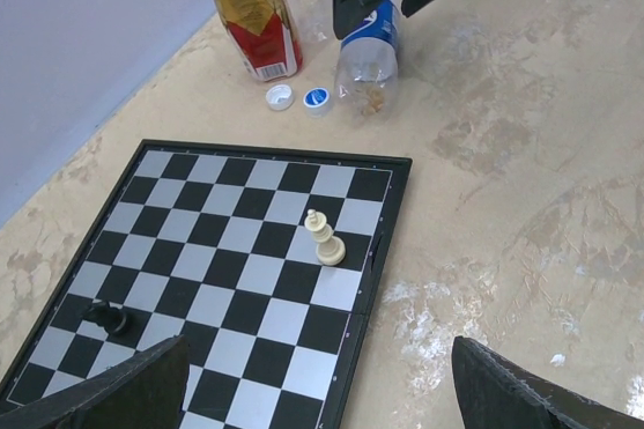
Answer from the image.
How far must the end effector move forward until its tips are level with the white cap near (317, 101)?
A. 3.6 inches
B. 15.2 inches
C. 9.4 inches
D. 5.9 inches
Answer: B.
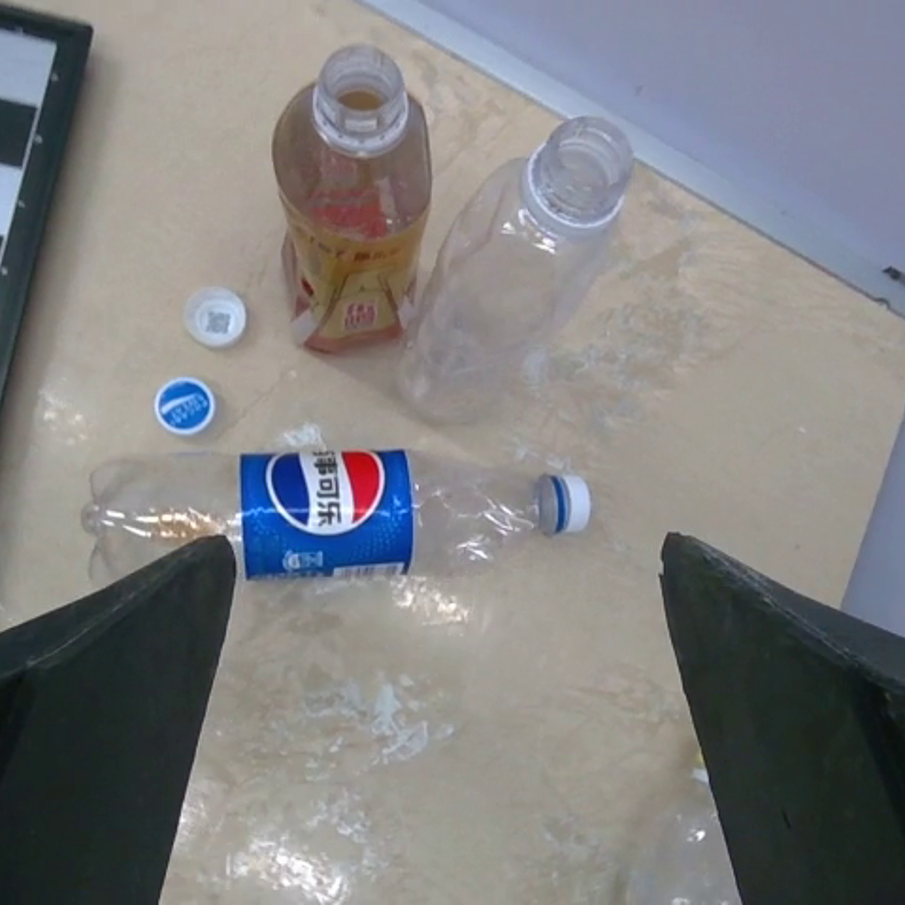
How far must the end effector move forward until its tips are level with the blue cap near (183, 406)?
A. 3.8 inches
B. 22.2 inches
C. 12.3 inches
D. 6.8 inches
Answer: D.
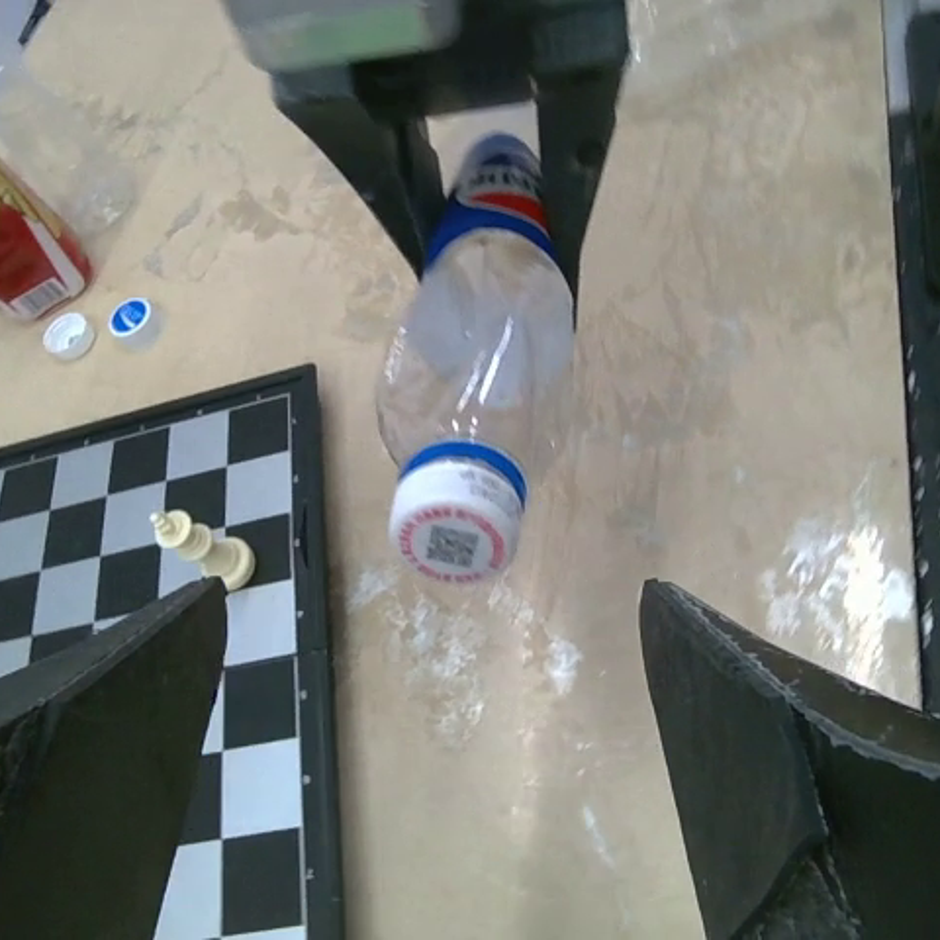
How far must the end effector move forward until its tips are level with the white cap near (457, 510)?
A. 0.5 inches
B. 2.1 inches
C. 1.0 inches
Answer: C.
